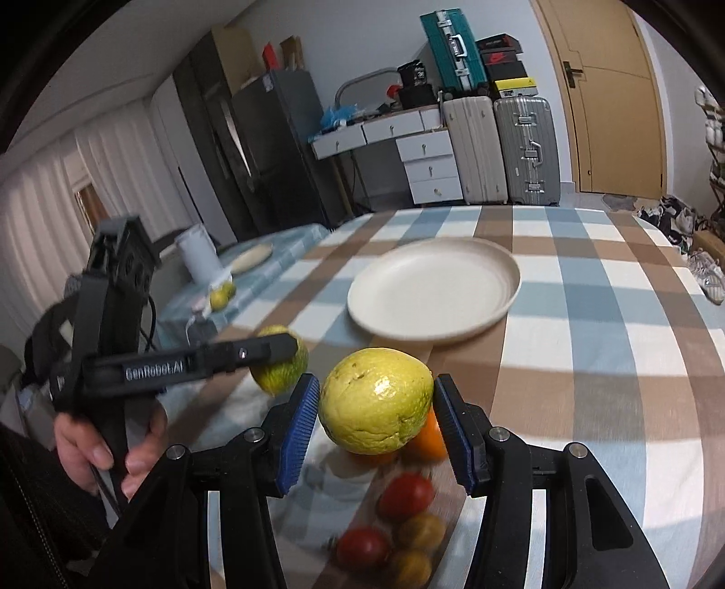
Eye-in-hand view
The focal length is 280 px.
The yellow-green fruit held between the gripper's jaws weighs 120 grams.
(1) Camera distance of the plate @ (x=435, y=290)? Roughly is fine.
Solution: Its depth is about 13 inches.
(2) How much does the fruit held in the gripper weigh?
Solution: The fruit held in the gripper weighs 120 grams.
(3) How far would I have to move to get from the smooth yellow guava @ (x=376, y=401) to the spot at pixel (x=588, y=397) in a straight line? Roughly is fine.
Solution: 7 inches or so.
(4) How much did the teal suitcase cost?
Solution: Can't tell from the photo
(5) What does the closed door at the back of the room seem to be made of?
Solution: Wood
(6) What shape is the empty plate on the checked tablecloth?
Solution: Round
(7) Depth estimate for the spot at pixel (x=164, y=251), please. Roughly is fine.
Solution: Maybe 43 inches.
